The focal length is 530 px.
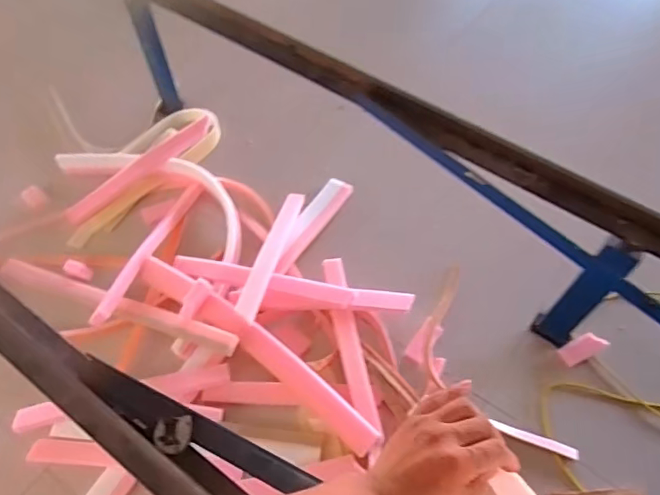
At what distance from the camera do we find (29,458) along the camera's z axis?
4.100 feet

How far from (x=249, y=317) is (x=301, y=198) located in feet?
1.558

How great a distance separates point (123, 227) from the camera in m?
1.618

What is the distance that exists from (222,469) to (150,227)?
3.214ft

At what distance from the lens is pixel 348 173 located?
1.687 meters

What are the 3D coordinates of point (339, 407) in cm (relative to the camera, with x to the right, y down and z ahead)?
(2.3, 39.5, 130.1)

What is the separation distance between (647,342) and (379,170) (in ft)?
2.927

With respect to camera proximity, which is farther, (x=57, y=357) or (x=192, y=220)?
(x=192, y=220)

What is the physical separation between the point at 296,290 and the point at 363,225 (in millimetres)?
358

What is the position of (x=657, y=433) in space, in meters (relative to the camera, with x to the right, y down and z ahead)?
(0.832, 0.473, 1.351)

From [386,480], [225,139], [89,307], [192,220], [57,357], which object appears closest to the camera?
[386,480]

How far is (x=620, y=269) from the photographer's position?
1099 mm

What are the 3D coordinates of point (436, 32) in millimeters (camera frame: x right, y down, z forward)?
(539, -1093, 2708)

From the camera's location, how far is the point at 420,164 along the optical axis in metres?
1.534

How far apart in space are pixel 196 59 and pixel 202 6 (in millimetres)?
385

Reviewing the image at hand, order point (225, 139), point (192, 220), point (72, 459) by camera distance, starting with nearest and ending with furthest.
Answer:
point (72, 459) < point (192, 220) < point (225, 139)

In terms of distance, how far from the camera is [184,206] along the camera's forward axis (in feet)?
5.284

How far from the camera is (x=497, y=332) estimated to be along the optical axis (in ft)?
4.558

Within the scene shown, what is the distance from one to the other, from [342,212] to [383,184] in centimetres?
17.1

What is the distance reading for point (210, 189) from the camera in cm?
161.4

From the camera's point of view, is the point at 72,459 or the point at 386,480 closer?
the point at 386,480

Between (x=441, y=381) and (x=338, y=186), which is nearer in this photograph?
(x=441, y=381)

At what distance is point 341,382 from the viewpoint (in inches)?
52.57
